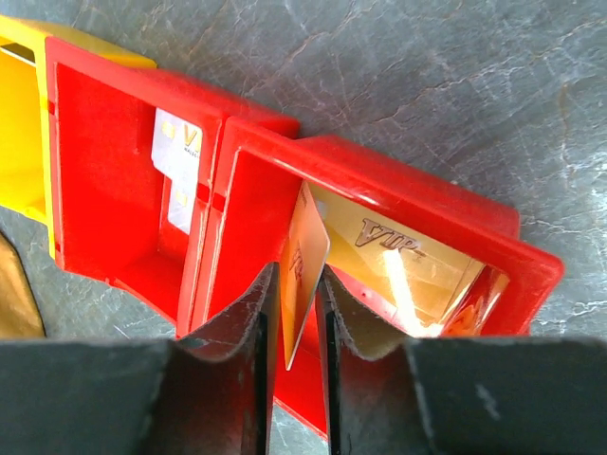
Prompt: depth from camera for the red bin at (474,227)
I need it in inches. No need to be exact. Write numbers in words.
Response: four inches

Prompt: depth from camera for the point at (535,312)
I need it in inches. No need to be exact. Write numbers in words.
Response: four inches

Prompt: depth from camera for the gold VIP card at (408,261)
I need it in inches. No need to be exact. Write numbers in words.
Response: seven inches

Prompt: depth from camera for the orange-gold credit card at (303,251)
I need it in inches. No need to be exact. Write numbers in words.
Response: six inches

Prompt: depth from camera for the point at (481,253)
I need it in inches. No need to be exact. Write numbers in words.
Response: four inches

